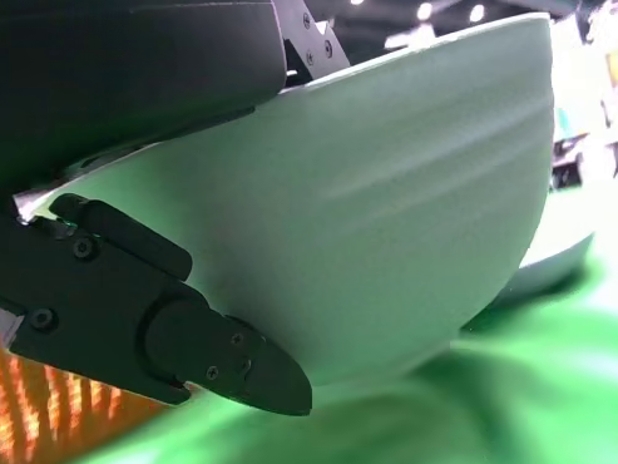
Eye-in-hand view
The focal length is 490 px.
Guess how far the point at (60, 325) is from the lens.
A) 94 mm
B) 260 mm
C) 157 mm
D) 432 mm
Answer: A) 94 mm
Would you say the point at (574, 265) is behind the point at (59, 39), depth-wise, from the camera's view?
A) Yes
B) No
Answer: A) Yes
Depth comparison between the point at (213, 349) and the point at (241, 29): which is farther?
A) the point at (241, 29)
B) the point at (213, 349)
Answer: B) the point at (213, 349)
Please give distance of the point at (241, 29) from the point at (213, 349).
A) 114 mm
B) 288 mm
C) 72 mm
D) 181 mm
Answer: C) 72 mm
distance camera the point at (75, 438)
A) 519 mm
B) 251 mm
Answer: B) 251 mm
